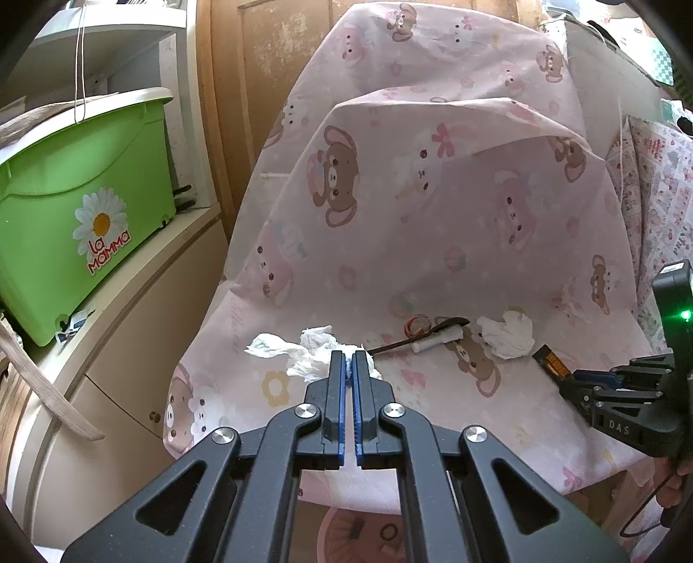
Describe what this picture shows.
Dark gripper jaws reach toward crumpled white tissues and a few small items on a pink cloth with cartoon animals, with a cabinet and a plastic tub at the left and a hand holding another black gripper device at the right.
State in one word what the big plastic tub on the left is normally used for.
Storage
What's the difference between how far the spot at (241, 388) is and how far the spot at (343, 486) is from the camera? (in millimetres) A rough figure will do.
61
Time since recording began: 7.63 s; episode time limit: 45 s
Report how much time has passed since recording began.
7.63 s
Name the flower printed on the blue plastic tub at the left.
The tub is green; it's a daisy.
